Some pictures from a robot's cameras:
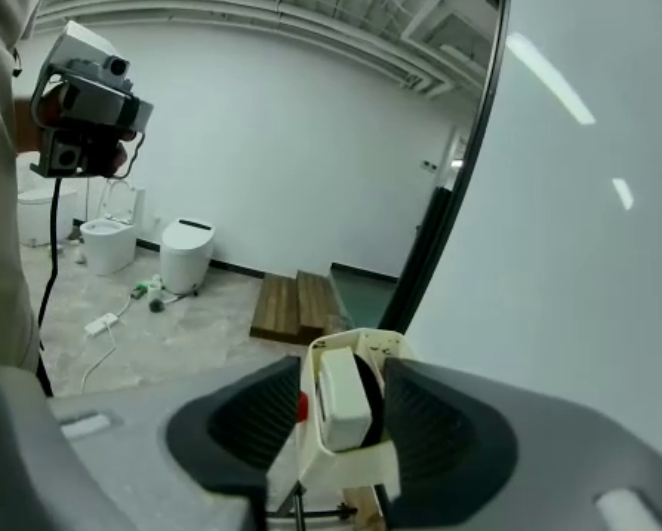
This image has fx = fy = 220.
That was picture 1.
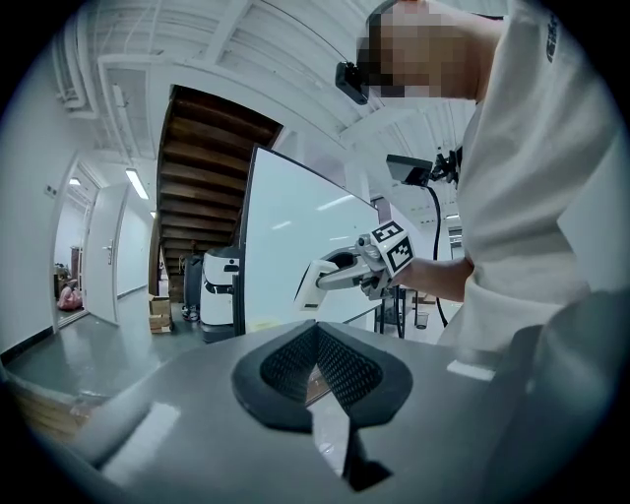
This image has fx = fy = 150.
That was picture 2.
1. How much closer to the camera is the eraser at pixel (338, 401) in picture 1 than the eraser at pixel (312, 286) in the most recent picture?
0.17 m
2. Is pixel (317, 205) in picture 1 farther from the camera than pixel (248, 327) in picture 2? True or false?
true
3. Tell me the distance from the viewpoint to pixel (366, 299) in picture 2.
about 1.05 m
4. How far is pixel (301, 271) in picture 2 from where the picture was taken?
about 0.68 m
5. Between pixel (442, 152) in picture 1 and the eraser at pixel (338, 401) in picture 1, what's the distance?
about 2.85 m
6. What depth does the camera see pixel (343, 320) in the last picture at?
about 0.85 m
